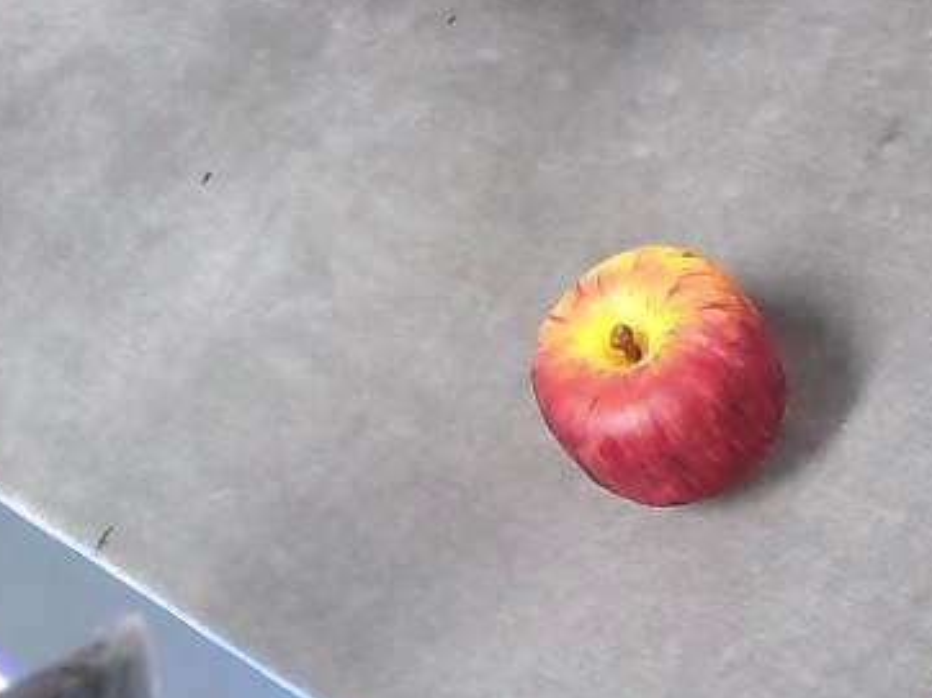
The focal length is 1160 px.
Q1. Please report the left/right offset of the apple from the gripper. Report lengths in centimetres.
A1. right 2.7 cm

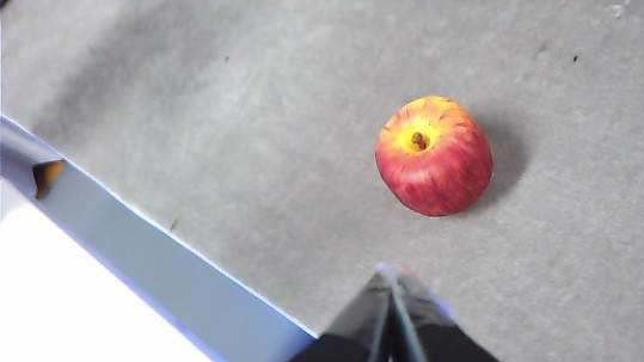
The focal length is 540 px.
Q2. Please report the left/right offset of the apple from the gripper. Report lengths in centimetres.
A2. right 2.5 cm

